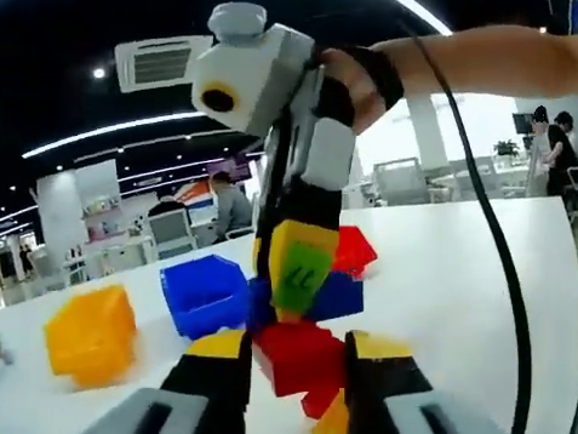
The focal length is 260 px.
From the camera's point of view, which is nearer: the spot at (349, 269) or the spot at (287, 357)? Answer in JSON.
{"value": "spot at (287, 357)"}
What's the distance from my viewpoint to the spot at (455, 211) in centimeters? Answer in JSON.
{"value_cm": 67.4}
Find the depth of the spot at (276, 427). In centimeters, please. Answer in JSON.
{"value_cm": 14.2}
Estimate how far from the lens the spot at (330, 126) is. In centimeters, please. Answer in JSON.
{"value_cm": 11.6}
Work out which of the spot at (499, 129) and the spot at (189, 196) is closer to the camera. Answer in JSON.
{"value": "spot at (499, 129)"}
Between the spot at (287, 357) and the spot at (499, 129), what's the distance in centimeters? Answer in JSON.
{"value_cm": 483.8}
Let me check the distance from the spot at (349, 269) to the spot at (189, 196). In centimeters, please. Answer in JSON.
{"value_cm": 525.1}
